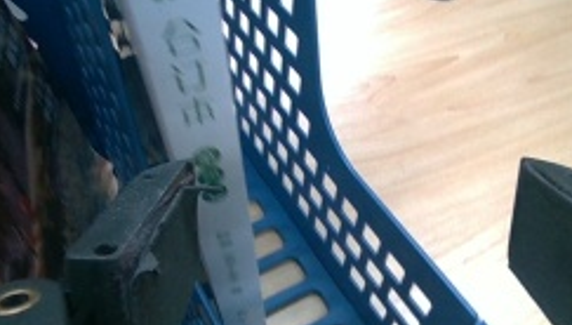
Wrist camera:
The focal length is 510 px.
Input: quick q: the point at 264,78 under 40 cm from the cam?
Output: yes
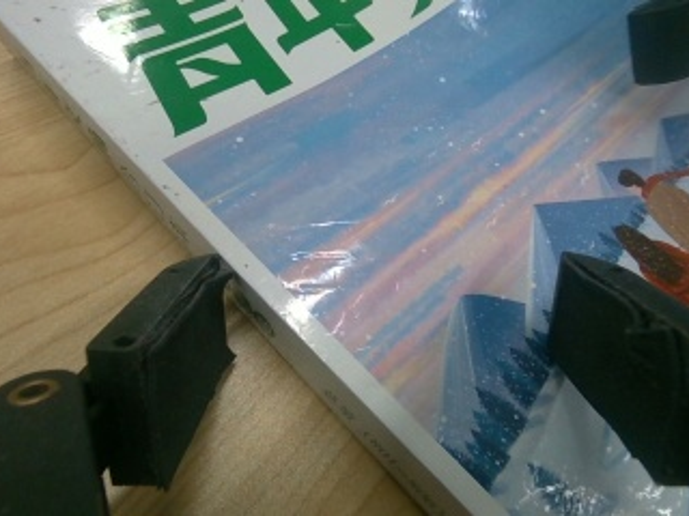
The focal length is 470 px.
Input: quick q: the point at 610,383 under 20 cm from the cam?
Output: yes
